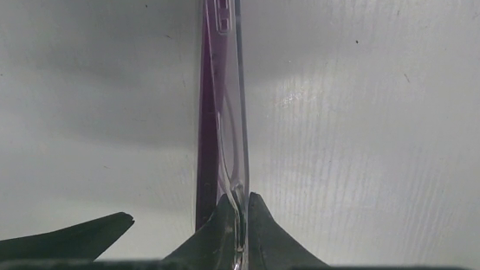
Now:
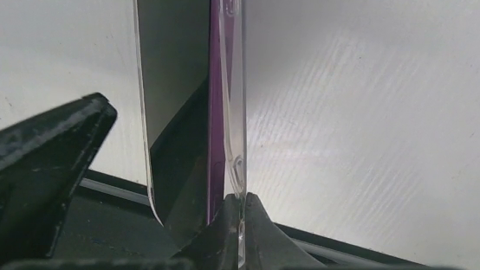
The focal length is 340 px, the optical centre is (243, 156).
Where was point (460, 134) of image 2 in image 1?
[432, 192]
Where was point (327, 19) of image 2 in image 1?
[296, 144]
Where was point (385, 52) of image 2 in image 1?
[346, 153]
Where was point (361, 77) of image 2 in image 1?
[336, 172]
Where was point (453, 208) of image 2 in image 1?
[460, 248]
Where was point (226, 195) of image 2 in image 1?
on the gripper
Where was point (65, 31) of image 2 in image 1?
[119, 192]
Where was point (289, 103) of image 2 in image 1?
[290, 201]
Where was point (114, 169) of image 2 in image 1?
out of view
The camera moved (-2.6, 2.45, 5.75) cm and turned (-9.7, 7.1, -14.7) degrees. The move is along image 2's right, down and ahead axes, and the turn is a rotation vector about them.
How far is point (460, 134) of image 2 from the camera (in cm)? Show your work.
Same point in image 1: (432, 192)
Lens distortion: small
Corrected for the turn = (432, 192) rotated by (9.7, -7.1, 14.7) degrees = (371, 173)
Parallax in x = 371 − 460 = -89 px
Pixels from centre = 371 − 243 = 128 px
Depth = (focal length × move right − pixels from centre × move ahead) ÷ parallax = (340 × (-2.6) − 128 × 5.75) ÷ (-89) = (-884 − 736) ÷ (-89) = -1620 ÷ (-89) = 18.2 cm
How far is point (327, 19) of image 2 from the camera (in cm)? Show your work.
Same point in image 1: (296, 144)
Lens distortion: small
Corrected for the turn = (296, 144) rotated by (9.7, -7.1, 14.7) degrees = (263, 95)
Parallax in y = 95 − 19 = 76 px
Pixels from centre = 95 − 156 = -61 px
Depth = (focal length × move down − pixels from centre × move ahead) ÷ parallax = (340 × 2.45 − (-61) × 5.75) ÷ 76 = (833 − (-350.75)) ÷ 76 = 1183.75 ÷ 76 = 15.6 cm
